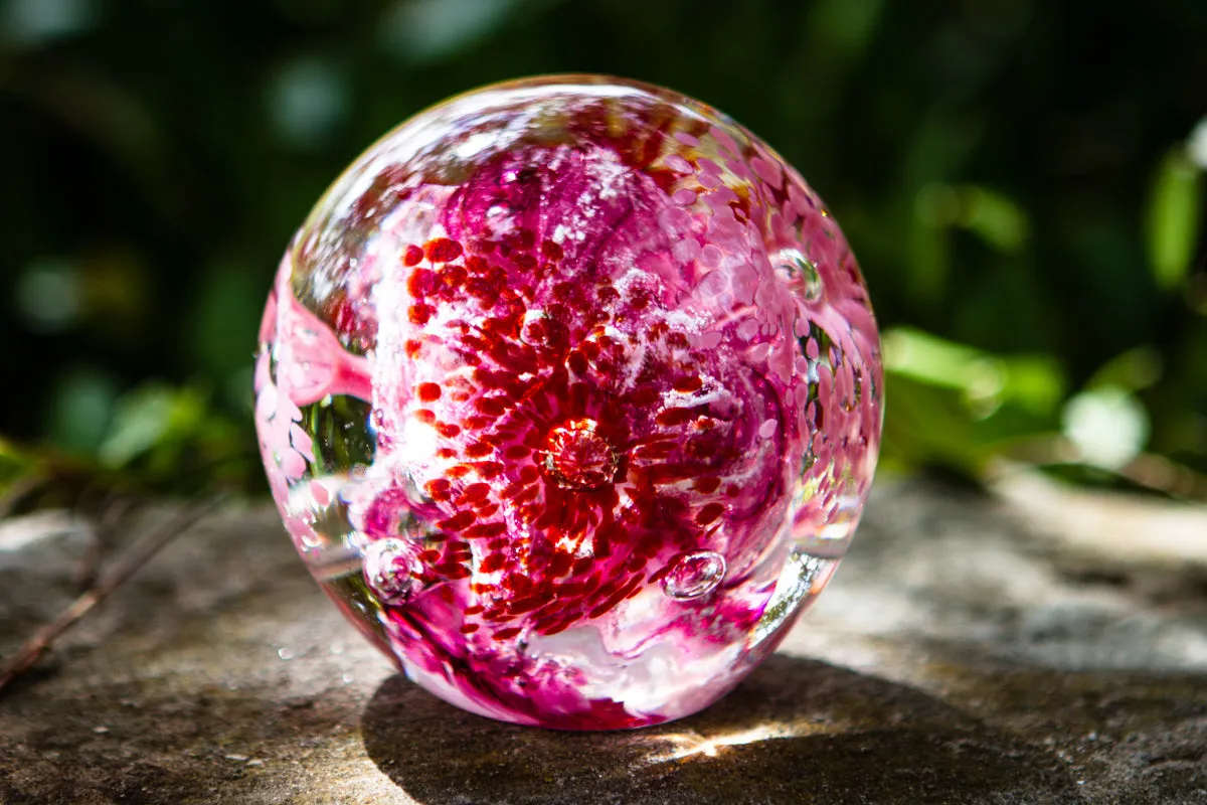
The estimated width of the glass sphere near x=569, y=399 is 7.6 cm.
